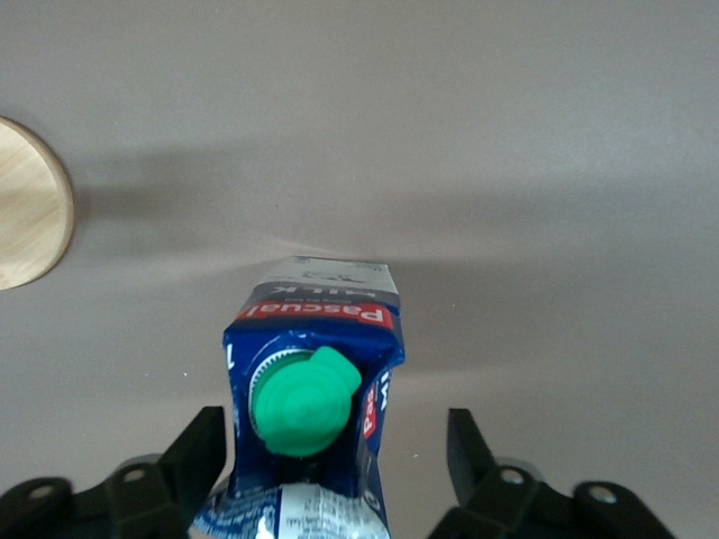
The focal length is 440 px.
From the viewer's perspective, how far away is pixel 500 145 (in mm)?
310

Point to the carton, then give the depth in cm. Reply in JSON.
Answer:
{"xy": [320, 337], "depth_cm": 13.3}

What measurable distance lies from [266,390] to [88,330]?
0.264 meters

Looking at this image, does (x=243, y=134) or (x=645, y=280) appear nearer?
(x=243, y=134)

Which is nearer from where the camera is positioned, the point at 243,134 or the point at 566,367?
the point at 243,134

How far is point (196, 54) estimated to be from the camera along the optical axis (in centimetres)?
29.3

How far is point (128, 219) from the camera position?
309 mm

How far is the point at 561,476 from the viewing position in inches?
13.96

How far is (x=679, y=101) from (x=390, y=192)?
0.217 meters

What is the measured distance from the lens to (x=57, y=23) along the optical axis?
0.941 feet

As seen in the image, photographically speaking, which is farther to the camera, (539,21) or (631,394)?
(631,394)

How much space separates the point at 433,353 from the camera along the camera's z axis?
33.3cm

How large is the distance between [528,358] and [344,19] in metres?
0.280

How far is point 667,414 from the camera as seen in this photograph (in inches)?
13.73

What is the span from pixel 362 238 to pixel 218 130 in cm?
12.5

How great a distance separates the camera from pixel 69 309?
31.8cm

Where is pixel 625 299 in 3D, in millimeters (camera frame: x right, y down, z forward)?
(201, 19, 332)

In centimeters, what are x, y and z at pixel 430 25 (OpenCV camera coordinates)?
(4.6, -17.0, 29.6)
